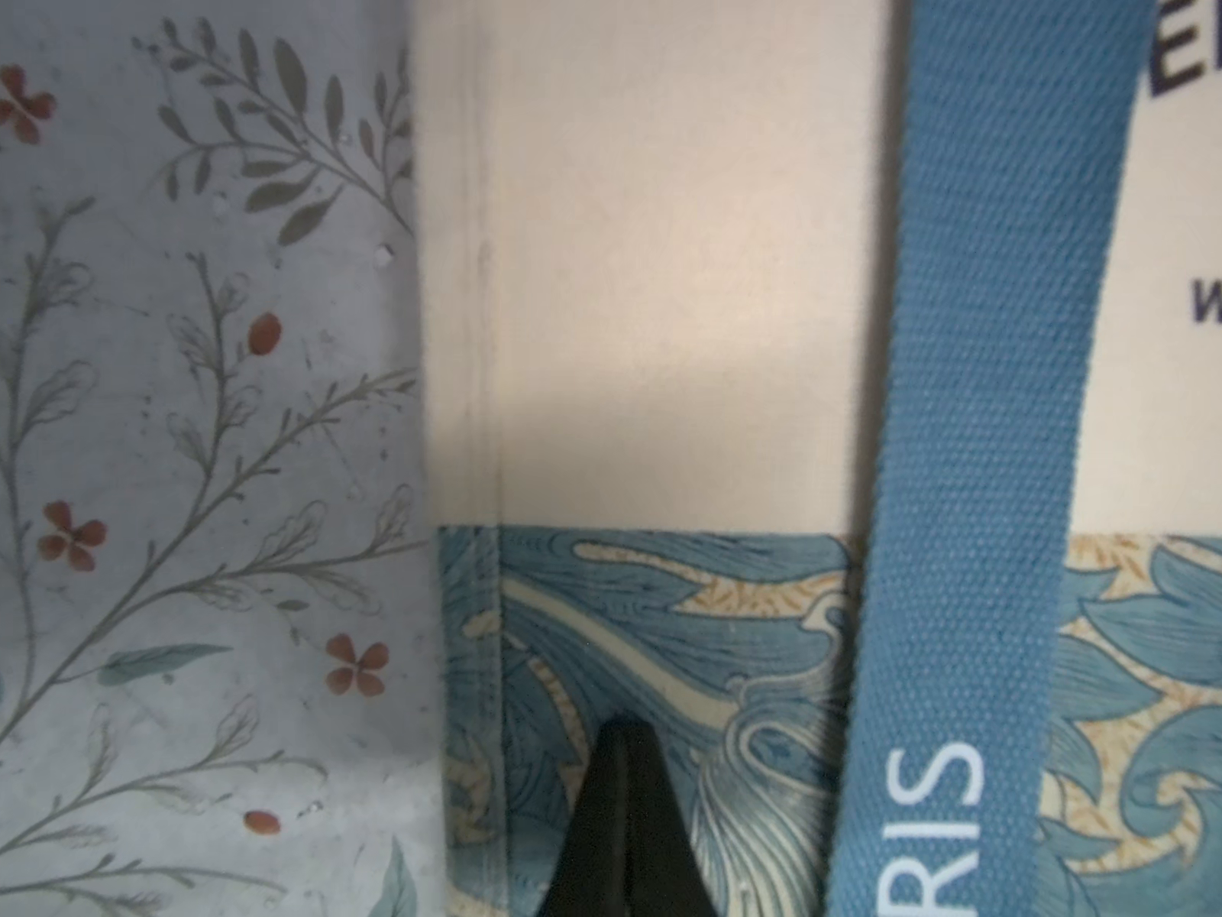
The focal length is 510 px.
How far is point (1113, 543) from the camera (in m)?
0.09
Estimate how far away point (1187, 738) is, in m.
0.10
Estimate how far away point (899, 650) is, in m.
0.09
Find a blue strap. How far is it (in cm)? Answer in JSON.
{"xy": [1023, 71], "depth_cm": 7.7}
